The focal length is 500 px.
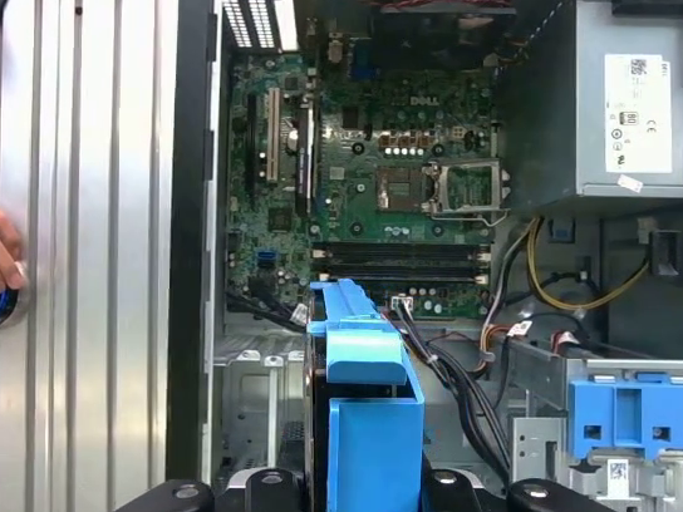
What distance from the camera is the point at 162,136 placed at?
0.479 m

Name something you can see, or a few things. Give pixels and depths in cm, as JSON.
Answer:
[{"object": "blue latch", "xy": [634, 418], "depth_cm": 31.8}]

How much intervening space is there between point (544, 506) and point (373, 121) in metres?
0.403

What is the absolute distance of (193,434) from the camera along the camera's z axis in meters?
0.302

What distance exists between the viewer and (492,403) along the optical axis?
1.341ft

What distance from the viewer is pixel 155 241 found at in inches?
18.74

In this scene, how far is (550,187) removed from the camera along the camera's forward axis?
1.201 ft

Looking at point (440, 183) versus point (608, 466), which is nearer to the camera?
point (608, 466)

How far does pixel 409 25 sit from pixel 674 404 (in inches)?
11.77

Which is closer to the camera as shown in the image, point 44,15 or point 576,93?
point 576,93

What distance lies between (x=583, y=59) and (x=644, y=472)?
26.8cm

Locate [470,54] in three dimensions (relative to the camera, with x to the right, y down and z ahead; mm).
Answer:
(103, -162, 403)

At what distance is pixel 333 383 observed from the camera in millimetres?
113

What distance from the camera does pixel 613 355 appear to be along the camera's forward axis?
1.268 feet

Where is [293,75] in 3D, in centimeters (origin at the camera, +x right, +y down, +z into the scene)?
(-4.6, -17.0, 46.6)

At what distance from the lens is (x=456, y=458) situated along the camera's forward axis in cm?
47.9

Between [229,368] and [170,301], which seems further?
[229,368]

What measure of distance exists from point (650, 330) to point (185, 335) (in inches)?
13.48
